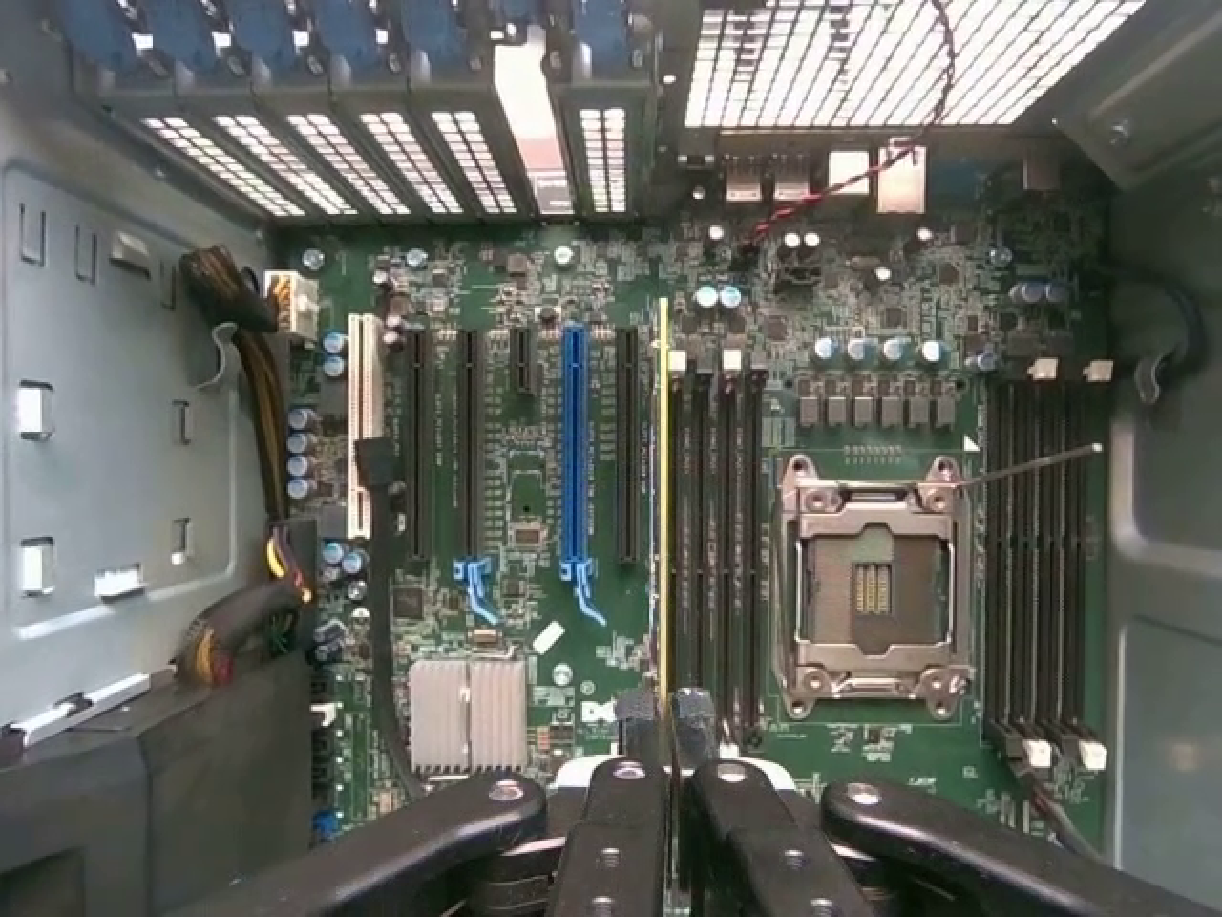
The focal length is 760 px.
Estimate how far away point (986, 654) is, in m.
0.291
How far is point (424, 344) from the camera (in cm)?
28.9
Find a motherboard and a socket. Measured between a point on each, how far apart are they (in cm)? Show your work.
Motherboard: at (516, 480), depth ~ 29.8 cm
Socket: at (869, 583), depth ~ 29.1 cm
Difference across the image ~ 14.3 cm
Depth difference = 29.8 - 29.1 = 0.7 cm
Distance = sqrt(difference across the image**2 + depth difference**2) = sqrt(14.3**2 + 0.7**2) = 14.3 cm
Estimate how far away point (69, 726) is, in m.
0.187
